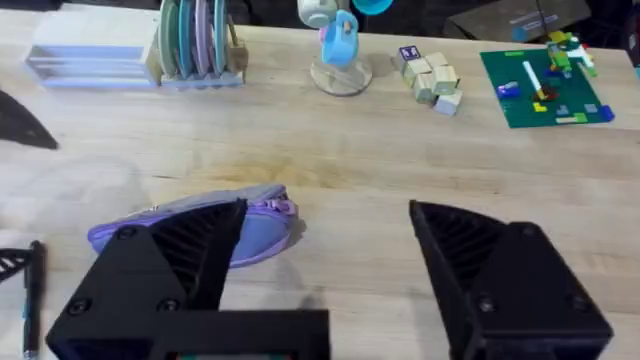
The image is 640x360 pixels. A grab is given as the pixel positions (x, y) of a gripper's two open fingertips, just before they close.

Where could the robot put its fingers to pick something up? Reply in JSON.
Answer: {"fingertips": [[530, 82], [552, 115]]}

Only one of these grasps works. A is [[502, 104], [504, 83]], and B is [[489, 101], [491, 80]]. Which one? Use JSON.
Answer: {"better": "A", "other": "misses"}

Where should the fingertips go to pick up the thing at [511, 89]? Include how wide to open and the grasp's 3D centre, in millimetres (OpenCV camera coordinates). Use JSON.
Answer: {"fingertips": [[495, 83], [501, 105]], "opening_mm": 47, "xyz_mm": [277, -128, 582]}

